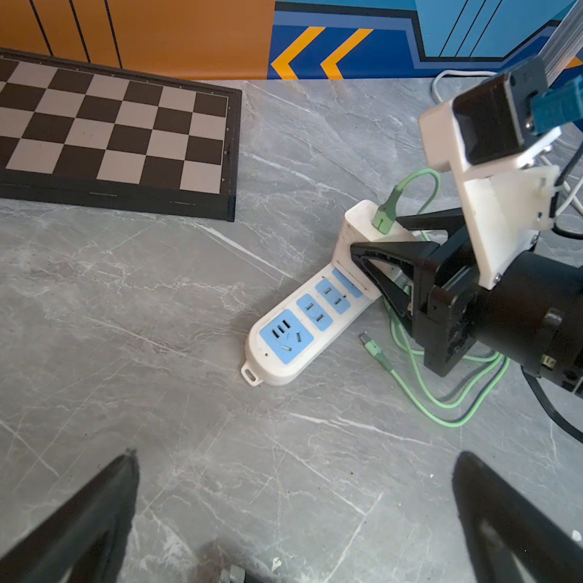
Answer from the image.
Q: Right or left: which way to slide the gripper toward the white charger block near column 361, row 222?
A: right
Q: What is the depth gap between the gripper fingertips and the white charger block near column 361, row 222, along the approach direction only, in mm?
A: 183
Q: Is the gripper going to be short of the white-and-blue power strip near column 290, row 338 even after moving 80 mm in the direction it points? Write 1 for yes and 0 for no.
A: 1
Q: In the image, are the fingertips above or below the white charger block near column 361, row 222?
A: below
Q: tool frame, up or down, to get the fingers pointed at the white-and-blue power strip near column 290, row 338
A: down
